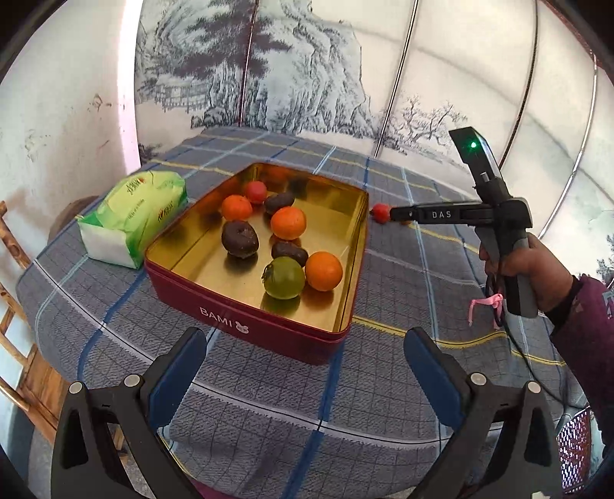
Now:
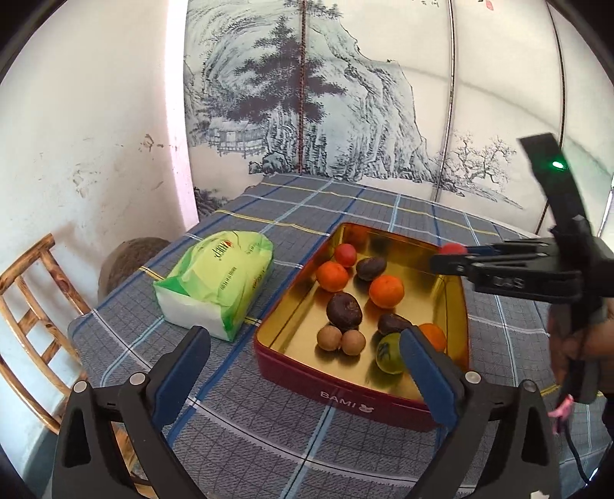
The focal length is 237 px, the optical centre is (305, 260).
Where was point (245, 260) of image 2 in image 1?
[154, 194]
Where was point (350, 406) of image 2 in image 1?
[228, 325]
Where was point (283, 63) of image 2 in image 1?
[233, 21]
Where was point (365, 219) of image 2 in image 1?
[290, 164]
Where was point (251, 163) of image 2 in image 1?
[194, 118]
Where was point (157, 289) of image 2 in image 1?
[80, 226]
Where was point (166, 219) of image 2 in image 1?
[111, 177]
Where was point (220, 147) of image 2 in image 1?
[165, 103]
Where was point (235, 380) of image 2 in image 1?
[135, 303]
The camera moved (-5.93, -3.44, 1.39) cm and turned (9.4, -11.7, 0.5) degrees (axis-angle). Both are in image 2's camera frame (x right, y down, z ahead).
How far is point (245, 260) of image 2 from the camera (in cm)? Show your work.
Match in image 1: (154, 194)
Lens distortion: too large to triangulate
Estimated depth ≈ 25.0 cm
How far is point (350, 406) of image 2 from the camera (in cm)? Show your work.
Match in image 1: (228, 325)
Lens distortion: too large to triangulate
Estimated depth ≈ 15.8 cm
